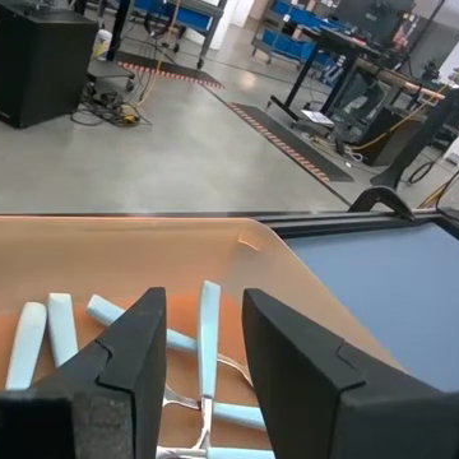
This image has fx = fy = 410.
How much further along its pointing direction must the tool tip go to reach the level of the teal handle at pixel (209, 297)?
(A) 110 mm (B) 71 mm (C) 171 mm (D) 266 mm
C
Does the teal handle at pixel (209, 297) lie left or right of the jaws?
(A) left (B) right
B
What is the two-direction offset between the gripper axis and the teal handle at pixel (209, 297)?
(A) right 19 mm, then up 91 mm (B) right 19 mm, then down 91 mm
B
